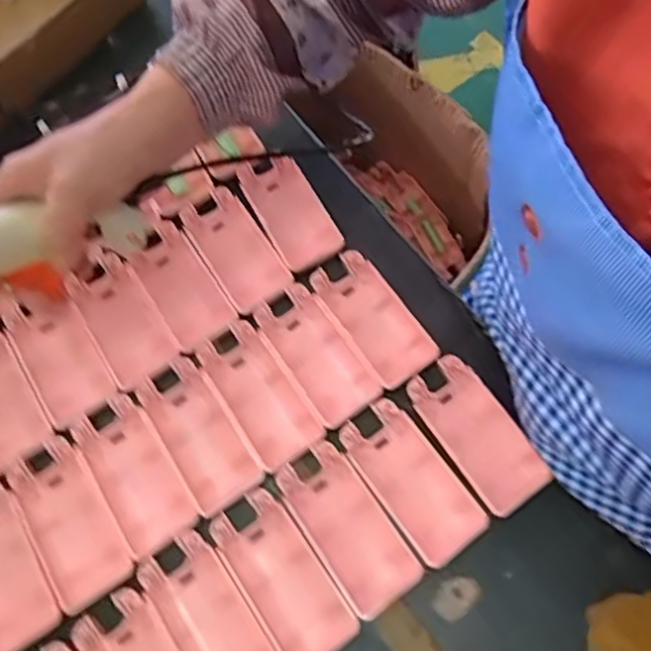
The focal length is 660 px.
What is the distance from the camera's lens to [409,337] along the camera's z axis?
0.44 meters

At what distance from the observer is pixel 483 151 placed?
0.70 metres

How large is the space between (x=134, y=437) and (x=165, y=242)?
137 mm

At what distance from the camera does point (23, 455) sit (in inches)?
16.72

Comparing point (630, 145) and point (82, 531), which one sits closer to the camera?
point (630, 145)

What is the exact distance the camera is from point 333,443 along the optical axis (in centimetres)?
41.9

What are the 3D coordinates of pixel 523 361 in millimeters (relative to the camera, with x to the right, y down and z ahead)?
(109, 19, 365)

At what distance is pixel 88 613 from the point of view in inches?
15.47

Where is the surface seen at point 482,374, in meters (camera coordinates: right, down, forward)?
(0.102, 0.031, 0.436)

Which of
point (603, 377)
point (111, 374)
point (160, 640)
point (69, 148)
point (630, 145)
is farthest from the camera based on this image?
point (111, 374)

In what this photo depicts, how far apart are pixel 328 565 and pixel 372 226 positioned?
22.9 centimetres

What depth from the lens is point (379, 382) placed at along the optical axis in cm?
42.9

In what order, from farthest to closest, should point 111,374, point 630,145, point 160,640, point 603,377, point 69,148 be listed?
point 111,374, point 160,640, point 69,148, point 603,377, point 630,145

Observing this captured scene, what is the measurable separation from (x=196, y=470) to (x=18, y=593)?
0.387 feet

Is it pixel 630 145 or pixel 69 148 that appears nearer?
pixel 630 145

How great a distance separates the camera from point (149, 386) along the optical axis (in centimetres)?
43.5

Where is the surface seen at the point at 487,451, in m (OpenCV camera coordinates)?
(0.101, 0.078, 0.424)

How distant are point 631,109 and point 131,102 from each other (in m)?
0.26

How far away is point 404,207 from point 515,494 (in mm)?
561

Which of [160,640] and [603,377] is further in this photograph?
[160,640]

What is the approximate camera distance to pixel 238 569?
40.2 centimetres

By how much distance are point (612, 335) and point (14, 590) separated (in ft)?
1.17

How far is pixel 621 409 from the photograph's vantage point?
0.27m
